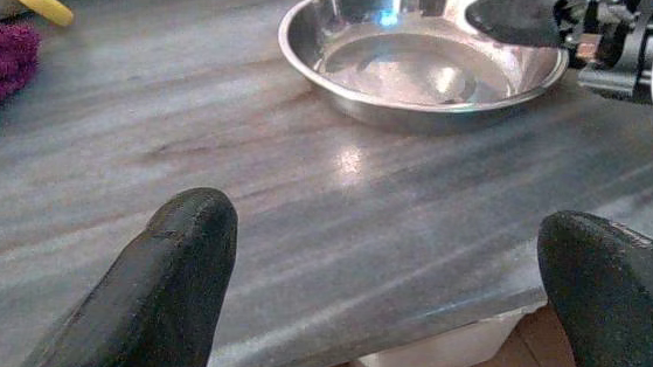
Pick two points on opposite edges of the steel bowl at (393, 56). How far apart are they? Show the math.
Real size ≈ 14.3 cm
Endpoints: (285, 56), (565, 56)
Apparent size = 565 − 285 = 280 px
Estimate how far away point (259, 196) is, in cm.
19.8
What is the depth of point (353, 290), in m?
0.167
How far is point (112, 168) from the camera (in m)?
0.208
